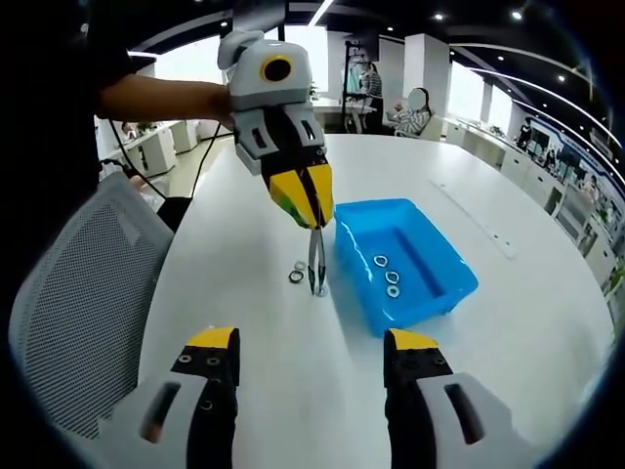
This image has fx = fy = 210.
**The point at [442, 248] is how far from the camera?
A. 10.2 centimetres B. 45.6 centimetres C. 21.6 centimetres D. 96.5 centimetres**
C

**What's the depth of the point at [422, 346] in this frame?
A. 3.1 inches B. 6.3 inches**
A

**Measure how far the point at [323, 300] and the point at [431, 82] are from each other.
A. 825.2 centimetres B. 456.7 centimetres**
B

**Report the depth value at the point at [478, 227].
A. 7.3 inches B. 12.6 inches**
B

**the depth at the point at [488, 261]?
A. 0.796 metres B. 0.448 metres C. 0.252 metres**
C

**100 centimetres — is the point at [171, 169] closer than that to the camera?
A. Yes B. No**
B

